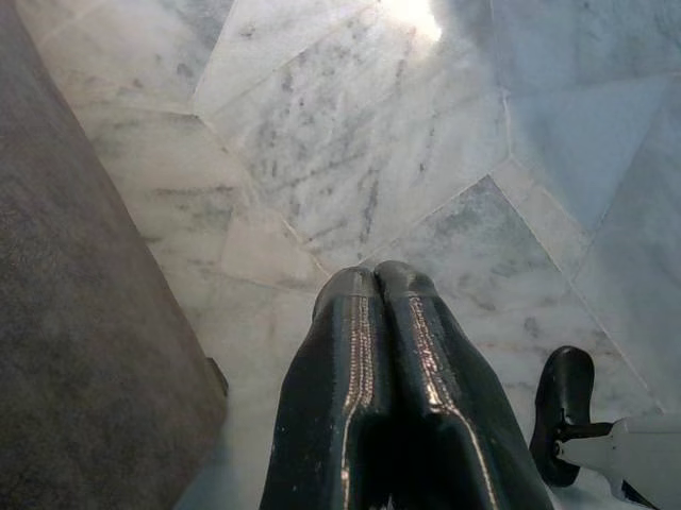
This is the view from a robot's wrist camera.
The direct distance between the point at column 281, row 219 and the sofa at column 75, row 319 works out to 41 centimetres.
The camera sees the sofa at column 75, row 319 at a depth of 26 centimetres.
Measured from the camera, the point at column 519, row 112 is 65 centimetres away.
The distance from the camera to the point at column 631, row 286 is 64 centimetres.
